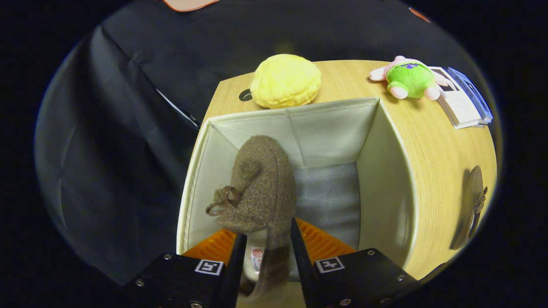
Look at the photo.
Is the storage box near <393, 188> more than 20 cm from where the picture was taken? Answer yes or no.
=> no
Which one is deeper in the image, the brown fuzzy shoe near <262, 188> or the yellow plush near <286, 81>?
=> yellow plush
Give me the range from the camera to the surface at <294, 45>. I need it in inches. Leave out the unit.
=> 17.4
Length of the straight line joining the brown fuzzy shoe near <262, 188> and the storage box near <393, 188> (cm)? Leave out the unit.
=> 12.0
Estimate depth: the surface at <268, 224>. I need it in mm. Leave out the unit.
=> 122
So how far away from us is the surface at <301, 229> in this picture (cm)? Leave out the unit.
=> 11.2
